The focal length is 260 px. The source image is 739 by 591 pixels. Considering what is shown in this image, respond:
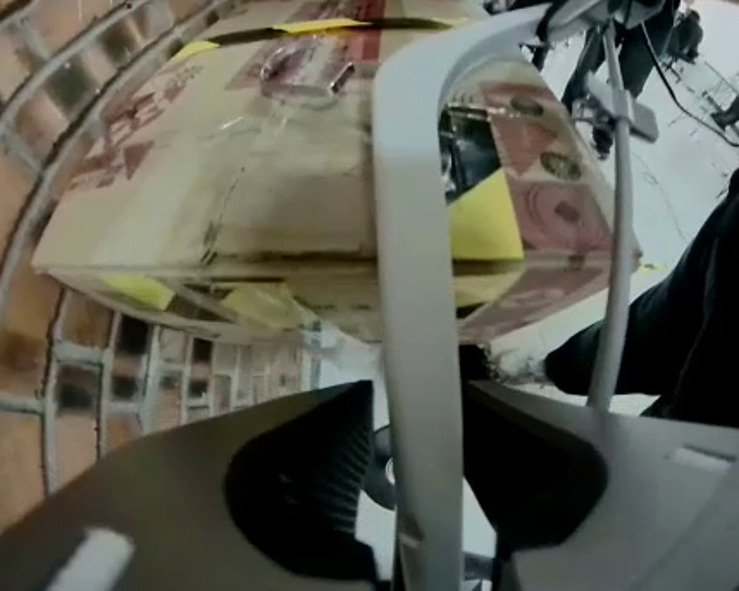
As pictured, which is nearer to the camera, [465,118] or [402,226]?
[402,226]

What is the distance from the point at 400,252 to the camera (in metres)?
0.081

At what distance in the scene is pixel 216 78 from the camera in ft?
0.535

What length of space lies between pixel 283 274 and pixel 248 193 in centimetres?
4.2

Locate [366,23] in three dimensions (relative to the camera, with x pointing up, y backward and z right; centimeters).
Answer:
(28.1, -18.6, -1.5)

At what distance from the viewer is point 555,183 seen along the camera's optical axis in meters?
0.091

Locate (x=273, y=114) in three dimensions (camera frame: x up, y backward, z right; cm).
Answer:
(10.6, -13.1, -6.2)

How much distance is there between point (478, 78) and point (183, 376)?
16.76 inches

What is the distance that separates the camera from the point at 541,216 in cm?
8.7

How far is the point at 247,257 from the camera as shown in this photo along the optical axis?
10.1cm

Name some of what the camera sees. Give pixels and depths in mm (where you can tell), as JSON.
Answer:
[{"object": "hanger", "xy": [417, 211]}, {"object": "box", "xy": [205, 192], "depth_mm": 114}]

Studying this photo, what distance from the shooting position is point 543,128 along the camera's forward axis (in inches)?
4.03

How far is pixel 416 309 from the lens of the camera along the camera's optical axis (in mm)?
80

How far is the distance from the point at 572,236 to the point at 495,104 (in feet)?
0.316

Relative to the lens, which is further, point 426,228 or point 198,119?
point 198,119

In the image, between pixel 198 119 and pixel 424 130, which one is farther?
pixel 198 119

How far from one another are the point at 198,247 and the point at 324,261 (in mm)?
57

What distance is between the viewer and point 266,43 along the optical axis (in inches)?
7.24
